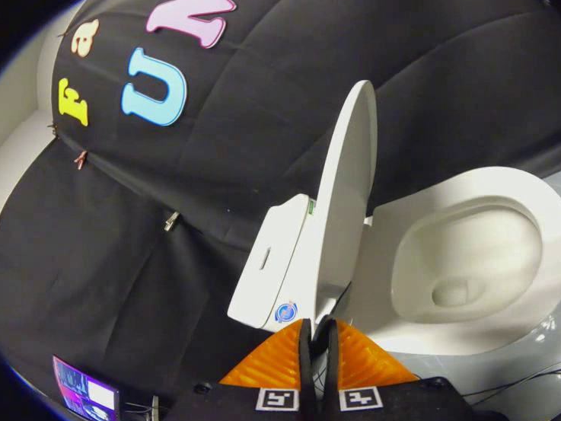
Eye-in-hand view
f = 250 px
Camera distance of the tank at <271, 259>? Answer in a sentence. In camera coordinates, the tank at <271, 259> has a depth of 58.6cm.
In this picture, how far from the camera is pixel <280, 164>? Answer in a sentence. The camera sees pixel <280, 164> at a depth of 88.4cm.
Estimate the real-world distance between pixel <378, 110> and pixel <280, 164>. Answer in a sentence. The segment joining pixel <378, 110> and pixel <280, 164> has a length of 41.5cm.
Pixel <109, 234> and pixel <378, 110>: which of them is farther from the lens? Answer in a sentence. When pixel <109, 234> and pixel <378, 110> are compared by camera distance, the farther is pixel <109, 234>.
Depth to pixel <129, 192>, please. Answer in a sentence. The camera is separated from pixel <129, 192> by 119.7cm.
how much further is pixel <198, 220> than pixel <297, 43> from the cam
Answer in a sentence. The difference in camera distance, pixel <198, 220> minus pixel <297, 43>, is 82.4cm.
